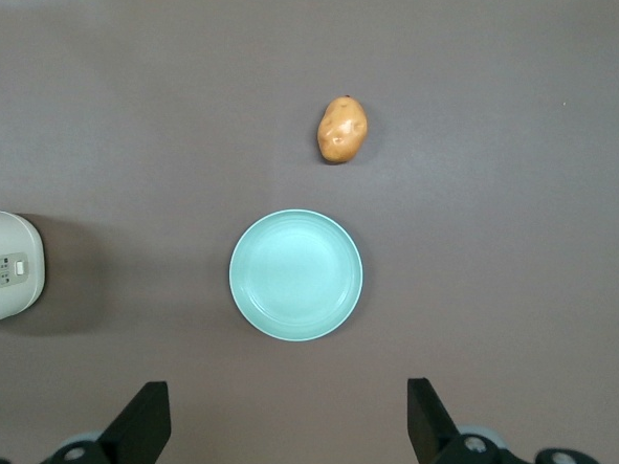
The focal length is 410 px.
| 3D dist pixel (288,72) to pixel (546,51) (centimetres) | 38.3 |
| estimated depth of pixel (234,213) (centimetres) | 62.2 |
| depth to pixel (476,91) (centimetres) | 59.6 |
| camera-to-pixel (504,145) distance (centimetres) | 59.9 |
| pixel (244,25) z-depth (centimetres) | 60.4 |
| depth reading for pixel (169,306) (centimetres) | 63.5 |
